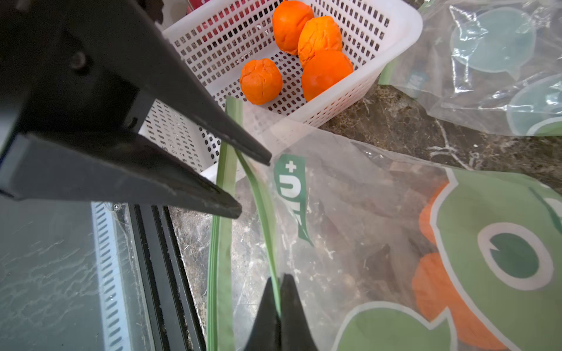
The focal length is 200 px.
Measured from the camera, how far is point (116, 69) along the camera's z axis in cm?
6.3

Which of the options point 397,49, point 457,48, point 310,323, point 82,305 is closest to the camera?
point 397,49

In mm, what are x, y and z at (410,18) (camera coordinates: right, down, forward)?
(142, -159, 213)

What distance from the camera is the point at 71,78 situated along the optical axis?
0.064 m

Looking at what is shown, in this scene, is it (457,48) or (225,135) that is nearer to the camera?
(225,135)

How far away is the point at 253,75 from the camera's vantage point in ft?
0.967

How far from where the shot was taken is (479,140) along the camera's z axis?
0.255 m

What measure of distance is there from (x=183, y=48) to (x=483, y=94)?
1.397 ft

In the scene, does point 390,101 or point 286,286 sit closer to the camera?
point 286,286

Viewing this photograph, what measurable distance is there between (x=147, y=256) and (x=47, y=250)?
0.665ft

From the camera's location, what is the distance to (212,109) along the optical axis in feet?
0.260

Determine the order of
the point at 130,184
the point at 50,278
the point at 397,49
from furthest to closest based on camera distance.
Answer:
the point at 50,278
the point at 397,49
the point at 130,184

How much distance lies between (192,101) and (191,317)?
28.1 cm

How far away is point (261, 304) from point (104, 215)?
0.398 m

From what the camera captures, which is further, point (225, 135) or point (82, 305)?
point (82, 305)

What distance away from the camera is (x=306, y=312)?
0.755 feet

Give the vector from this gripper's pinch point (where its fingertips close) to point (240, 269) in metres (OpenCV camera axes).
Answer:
(-0.054, 0.068, 0.167)

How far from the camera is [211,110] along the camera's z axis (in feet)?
0.258

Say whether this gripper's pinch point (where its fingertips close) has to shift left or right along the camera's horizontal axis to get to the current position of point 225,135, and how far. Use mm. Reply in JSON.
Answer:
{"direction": "left", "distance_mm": 24}

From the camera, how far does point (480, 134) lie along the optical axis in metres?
0.257

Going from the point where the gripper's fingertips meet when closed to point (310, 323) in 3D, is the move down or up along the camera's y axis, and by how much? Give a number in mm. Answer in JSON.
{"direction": "down", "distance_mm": 109}

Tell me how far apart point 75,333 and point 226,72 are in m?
0.444

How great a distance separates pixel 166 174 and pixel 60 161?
0.031m

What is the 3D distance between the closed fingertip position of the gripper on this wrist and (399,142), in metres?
0.263

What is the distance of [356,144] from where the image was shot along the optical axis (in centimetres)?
28.8

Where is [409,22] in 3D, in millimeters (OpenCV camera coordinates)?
(140, -154, 212)

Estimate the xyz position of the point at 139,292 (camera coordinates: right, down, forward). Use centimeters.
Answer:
(-20.2, 15.7, 28.0)
